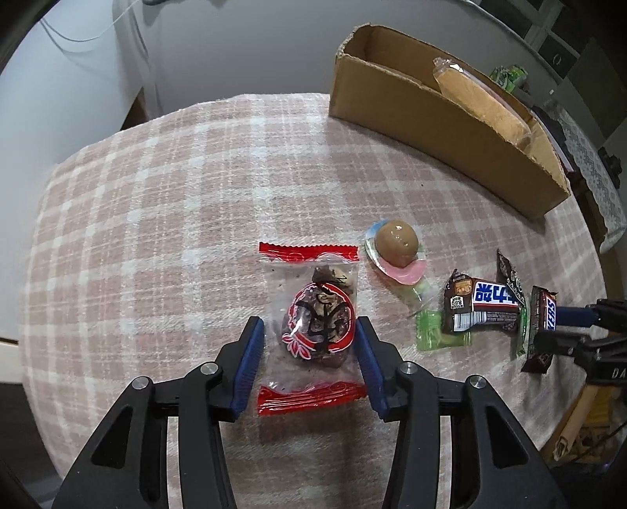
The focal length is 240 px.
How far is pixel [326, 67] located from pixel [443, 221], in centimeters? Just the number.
59.9

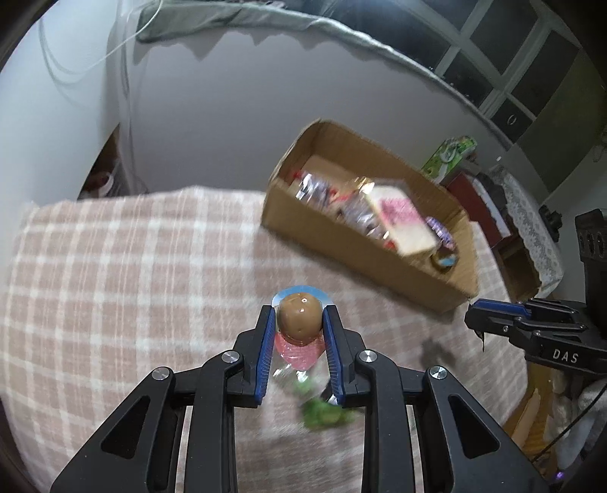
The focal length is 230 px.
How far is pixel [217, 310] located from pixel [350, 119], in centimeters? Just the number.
66.0

